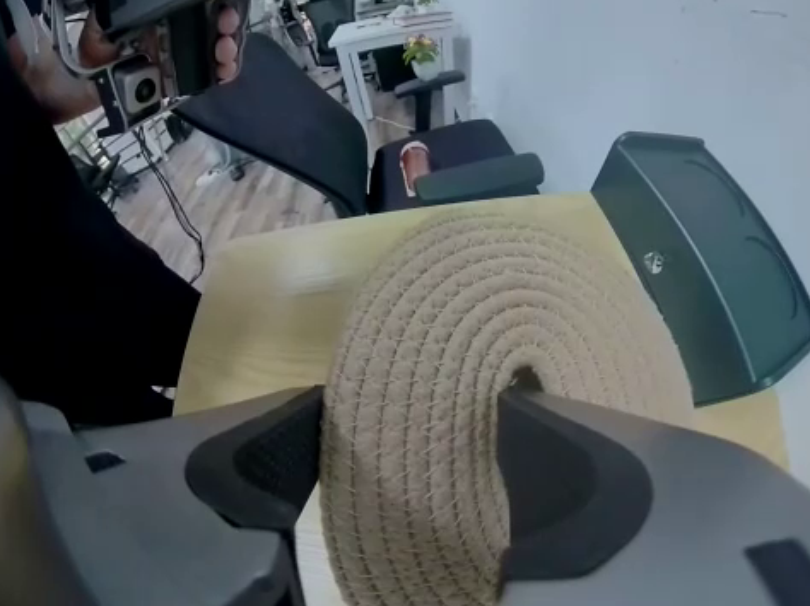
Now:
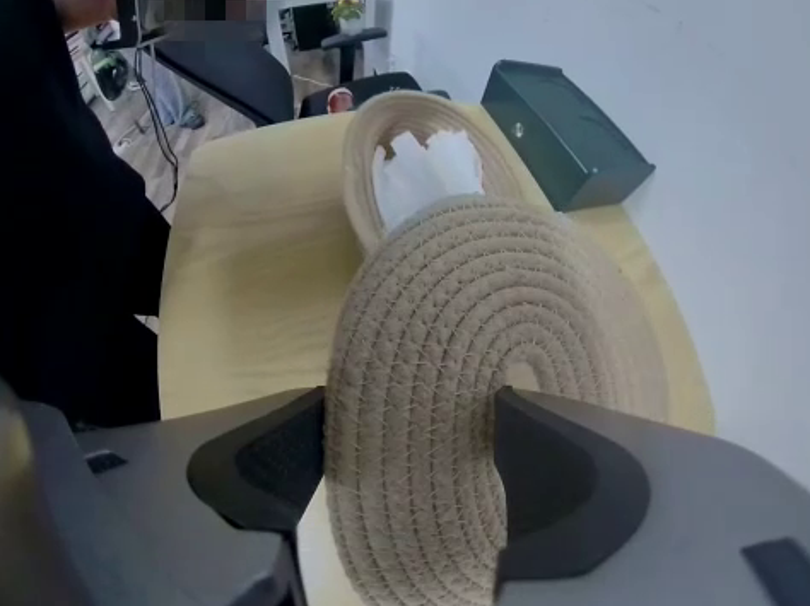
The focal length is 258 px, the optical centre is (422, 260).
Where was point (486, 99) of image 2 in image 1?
[597, 185]
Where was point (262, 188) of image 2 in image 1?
[273, 332]
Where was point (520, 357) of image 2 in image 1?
moved
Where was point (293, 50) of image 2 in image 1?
[376, 91]
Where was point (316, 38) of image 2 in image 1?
[394, 82]
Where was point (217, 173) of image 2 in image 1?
[232, 291]
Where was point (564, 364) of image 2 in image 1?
moved
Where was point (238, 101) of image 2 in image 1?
[290, 168]
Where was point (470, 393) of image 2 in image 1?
moved
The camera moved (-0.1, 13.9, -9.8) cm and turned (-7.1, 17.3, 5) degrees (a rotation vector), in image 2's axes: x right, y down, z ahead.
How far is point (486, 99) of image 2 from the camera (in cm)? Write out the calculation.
Match in image 1: (597, 185)
Lens distortion: too large to triangulate
Depth ≈ 38.1 cm
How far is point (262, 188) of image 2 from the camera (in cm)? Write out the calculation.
Match in image 1: (273, 332)
Lens distortion: too large to triangulate
Depth ≈ 26.7 cm
